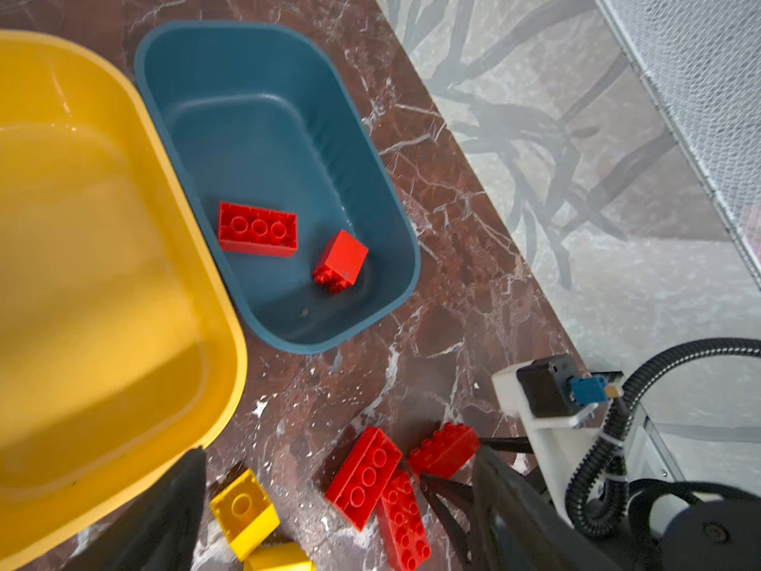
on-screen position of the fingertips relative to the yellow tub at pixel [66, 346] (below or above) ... below
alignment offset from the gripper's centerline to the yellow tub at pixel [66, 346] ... left: 17.3 centimeters / down: 3.8 centimeters
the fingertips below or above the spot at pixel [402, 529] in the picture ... above
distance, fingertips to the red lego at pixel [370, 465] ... 19.1 centimeters
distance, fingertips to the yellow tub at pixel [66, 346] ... 20.8 centimeters
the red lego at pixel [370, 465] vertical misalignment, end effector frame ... down: 15.3 centimeters
